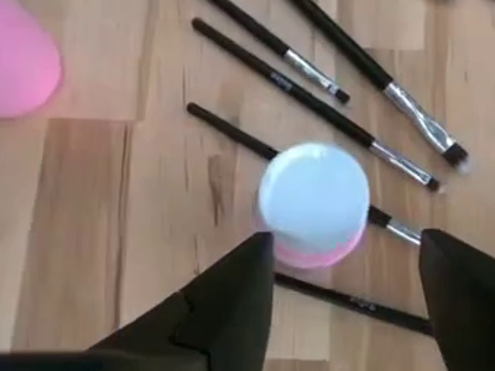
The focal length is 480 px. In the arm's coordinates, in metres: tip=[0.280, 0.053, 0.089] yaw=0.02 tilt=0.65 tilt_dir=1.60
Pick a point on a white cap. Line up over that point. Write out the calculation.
White cap: pixel (312, 204)
Where the gripper would land: (335, 276)
Error right in the image: about -0.011 m
Error up in the image: about 0.015 m
Image right, in the arm's axes = (cos(yaw), sin(yaw)) = (cos(0.02), sin(0.02)) = (1.000, 0.020)
Image up, in the arm's axes = (-sin(yaw), cos(yaw)) = (-0.020, 1.000)
Move = error right * image right + error up * image up = -0.011 * (1.000, 0.020) + 0.015 * (-0.020, 1.000) = (-0.011, 0.015) m
New position = tip + move = (0.280, 0.053) + (-0.011, 0.015) = (0.269, 0.068) m
Distance to move = sqrt((-0.011)^2 + 0.015^2) = 0.019 m
Lined up before the move (within 0.02 m)? 0.019 < 0.02, so yes
